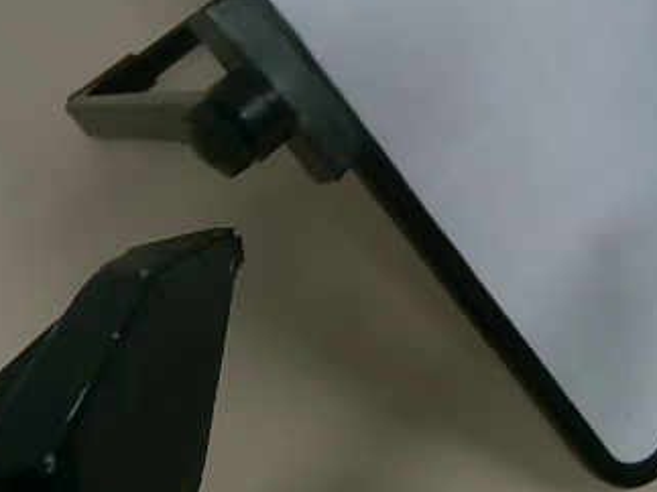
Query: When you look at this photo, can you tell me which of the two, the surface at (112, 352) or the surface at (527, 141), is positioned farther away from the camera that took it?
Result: The surface at (527, 141) is the farther one.
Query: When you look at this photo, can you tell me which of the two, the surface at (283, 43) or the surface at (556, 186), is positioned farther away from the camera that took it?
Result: The surface at (556, 186) is the farther one.
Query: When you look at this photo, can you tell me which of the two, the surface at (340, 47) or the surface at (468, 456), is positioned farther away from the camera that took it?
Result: The surface at (468, 456) is the farther one.
